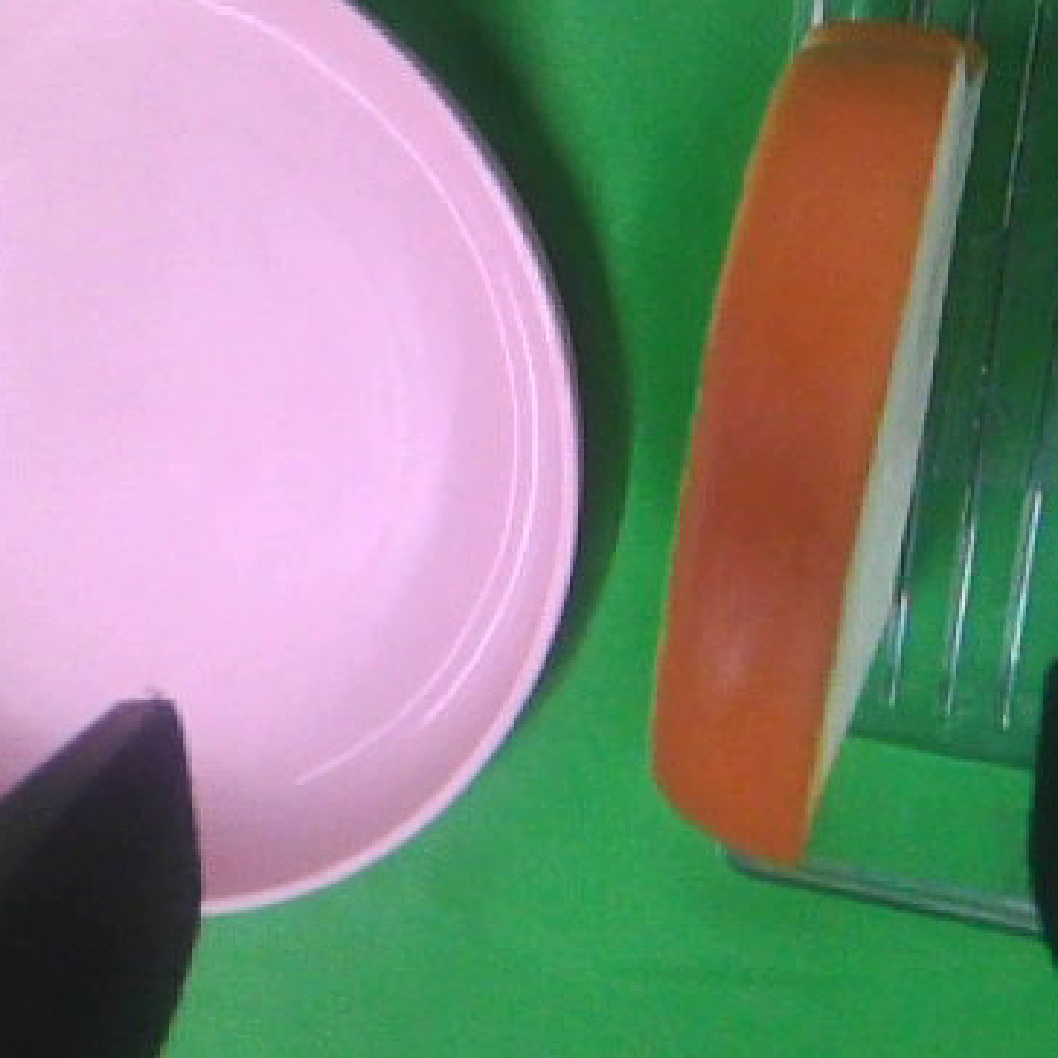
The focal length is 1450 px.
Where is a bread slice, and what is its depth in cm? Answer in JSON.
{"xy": [829, 297], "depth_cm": 15.7}
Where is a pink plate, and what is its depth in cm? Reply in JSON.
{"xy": [111, 356], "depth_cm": 32.4}
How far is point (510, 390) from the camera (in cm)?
29.6
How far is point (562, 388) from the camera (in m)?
0.283
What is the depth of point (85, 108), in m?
0.314
